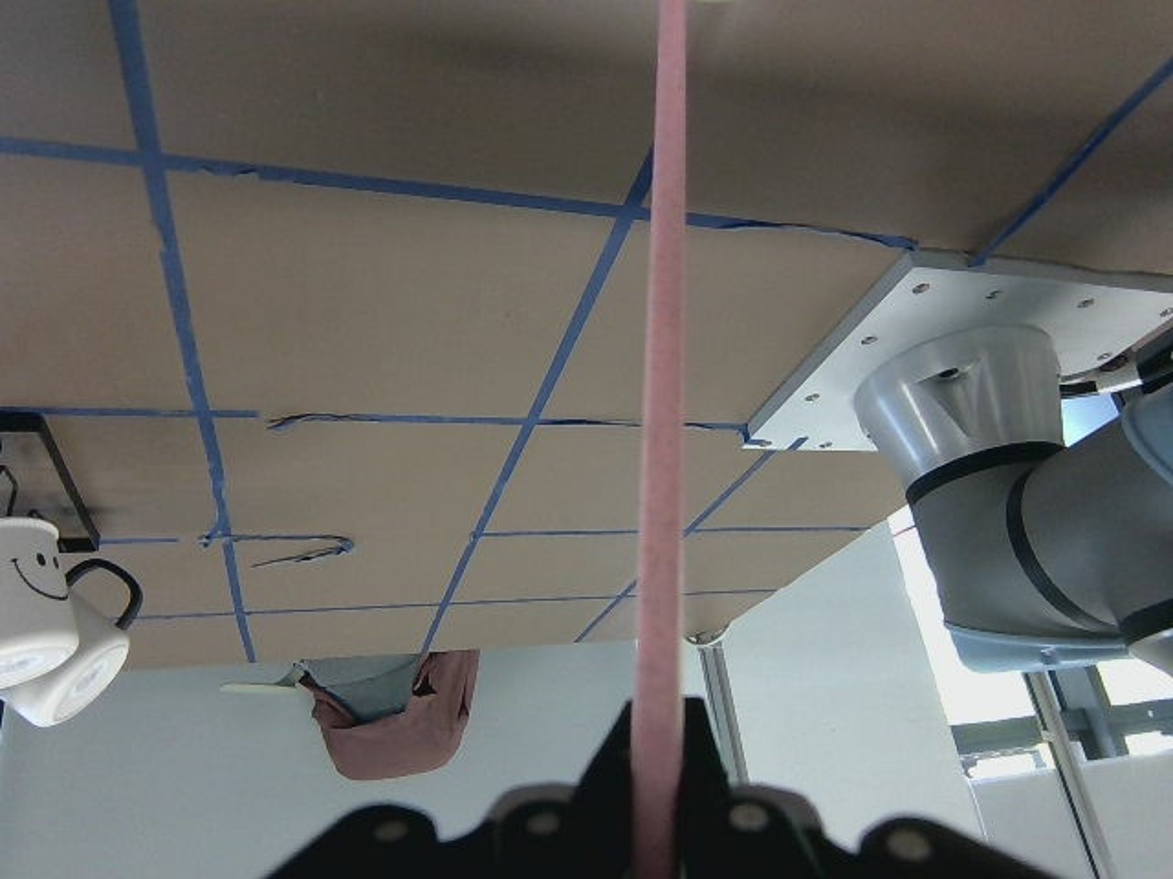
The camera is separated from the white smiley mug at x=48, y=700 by 61cm.
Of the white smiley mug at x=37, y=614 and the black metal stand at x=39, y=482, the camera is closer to the white smiley mug.
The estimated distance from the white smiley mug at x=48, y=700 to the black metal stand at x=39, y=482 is 16cm.
